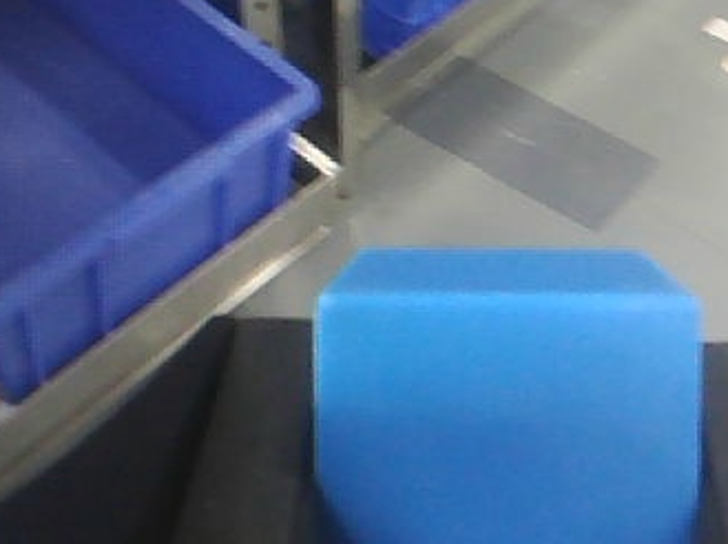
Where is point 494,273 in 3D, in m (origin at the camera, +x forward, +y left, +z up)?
(0.122, -0.014, 0.000)

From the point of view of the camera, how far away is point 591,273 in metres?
0.122

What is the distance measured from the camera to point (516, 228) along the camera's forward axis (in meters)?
1.403

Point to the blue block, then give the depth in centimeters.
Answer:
(510, 458), 13.8 centimeters

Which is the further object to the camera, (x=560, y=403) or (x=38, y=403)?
(x=38, y=403)

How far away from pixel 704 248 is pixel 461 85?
1.428 feet

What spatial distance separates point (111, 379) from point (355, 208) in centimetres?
43.9

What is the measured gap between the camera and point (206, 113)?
1.182 m

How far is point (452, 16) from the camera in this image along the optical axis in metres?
1.391

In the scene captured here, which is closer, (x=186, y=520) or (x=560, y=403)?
(x=186, y=520)

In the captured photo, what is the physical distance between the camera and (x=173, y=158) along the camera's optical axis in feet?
3.930

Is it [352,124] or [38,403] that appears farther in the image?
[352,124]

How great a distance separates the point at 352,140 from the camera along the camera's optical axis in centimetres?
136.9

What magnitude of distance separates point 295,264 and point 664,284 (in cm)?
124.2

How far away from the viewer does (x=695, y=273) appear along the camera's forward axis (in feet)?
4.458

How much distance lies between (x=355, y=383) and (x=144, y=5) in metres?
1.103

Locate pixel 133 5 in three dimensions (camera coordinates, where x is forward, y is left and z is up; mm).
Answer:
(1166, 240, 280)

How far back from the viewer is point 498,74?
1.603m
